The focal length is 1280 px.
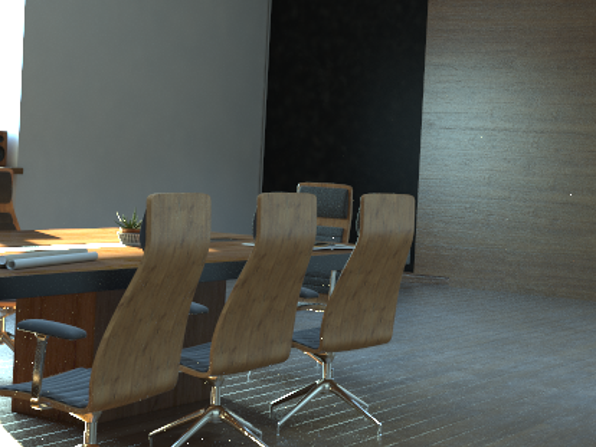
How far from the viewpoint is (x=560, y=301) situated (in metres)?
12.4

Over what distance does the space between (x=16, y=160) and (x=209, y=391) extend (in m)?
5.66

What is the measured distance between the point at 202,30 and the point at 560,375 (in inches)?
284

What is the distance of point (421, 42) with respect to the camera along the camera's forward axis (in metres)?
13.7

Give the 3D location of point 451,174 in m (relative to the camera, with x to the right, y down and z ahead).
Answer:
(1.62, -0.52, 13.40)

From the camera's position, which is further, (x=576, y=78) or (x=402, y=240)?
(x=576, y=78)

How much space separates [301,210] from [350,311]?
0.84 meters

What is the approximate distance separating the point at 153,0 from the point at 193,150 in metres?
1.67

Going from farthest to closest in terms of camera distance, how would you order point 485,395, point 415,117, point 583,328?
point 415,117 → point 583,328 → point 485,395

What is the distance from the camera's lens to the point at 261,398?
6748 mm

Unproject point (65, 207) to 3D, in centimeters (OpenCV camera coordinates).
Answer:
(-215, -15, 1231)

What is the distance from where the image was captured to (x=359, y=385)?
7.23 m

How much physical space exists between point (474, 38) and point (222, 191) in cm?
329

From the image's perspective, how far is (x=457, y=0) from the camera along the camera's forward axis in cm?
1333

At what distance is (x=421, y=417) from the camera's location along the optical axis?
6377mm

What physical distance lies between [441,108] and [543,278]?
213 centimetres

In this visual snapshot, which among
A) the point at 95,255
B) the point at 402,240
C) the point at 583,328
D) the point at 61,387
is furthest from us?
the point at 583,328

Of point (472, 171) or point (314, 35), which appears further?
point (314, 35)

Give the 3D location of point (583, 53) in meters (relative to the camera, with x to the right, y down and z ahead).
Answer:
(2.86, -1.71, 12.55)

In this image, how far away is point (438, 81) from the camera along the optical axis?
13466 millimetres

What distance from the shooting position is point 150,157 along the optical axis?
43.5 ft

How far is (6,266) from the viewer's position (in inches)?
194

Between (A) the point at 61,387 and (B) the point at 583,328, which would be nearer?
(A) the point at 61,387
